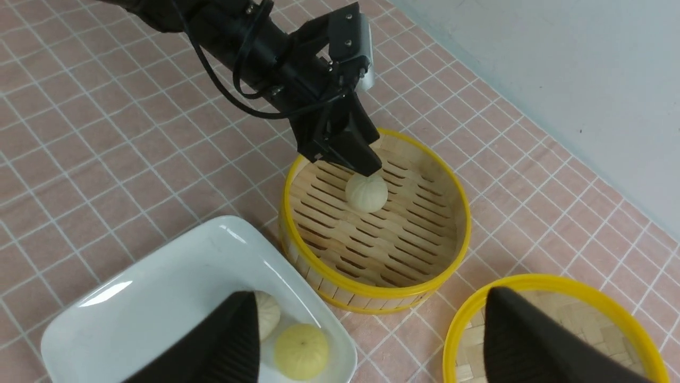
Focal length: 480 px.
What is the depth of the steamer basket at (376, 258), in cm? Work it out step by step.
Real size ≈ 23.0 cm
Edge pixels: (285, 255), (464, 194)
Size in pixels = √((464 − 285)² + (255 − 194)²) = 189 px
Depth = focal length × real size ÷ size in pixels = 480 × 23.0 ÷ 189 = 58.4 cm
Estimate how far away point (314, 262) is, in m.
0.508
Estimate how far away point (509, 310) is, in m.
0.101
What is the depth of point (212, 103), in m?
0.679
